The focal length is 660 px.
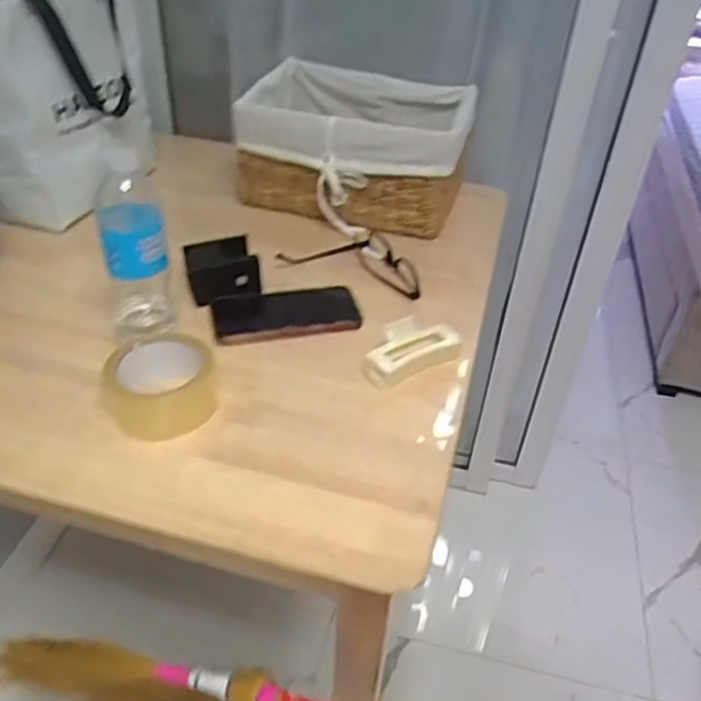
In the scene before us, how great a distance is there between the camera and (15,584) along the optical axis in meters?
1.145

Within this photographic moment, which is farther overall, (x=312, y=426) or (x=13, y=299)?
(x=13, y=299)

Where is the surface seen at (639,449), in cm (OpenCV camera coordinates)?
(71.5, 24.4, 163.6)

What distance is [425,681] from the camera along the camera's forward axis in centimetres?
120.3

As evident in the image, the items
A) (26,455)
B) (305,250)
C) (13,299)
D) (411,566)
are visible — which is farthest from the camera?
(305,250)

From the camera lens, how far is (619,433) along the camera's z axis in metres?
1.676

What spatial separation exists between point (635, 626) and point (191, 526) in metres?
1.344

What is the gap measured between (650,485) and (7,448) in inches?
57.38

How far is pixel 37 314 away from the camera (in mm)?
743

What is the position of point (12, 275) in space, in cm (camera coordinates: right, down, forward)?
(-40.8, -9.0, 79.6)

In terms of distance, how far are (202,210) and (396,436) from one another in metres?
0.544

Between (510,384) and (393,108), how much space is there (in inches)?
26.96

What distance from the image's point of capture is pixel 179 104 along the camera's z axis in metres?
1.170

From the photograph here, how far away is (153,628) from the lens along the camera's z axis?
124.6 cm

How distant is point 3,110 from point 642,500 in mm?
1503

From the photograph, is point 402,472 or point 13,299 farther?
point 13,299

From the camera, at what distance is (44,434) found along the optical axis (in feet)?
1.971

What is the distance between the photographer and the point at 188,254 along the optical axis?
2.546 feet

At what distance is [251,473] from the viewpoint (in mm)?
576

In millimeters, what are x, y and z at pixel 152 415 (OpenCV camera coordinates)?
(-175, 58, 585)

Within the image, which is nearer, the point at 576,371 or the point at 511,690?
the point at 511,690

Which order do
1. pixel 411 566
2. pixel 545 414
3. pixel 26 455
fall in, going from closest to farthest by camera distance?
pixel 411 566 → pixel 26 455 → pixel 545 414

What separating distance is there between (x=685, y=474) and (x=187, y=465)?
1427 millimetres
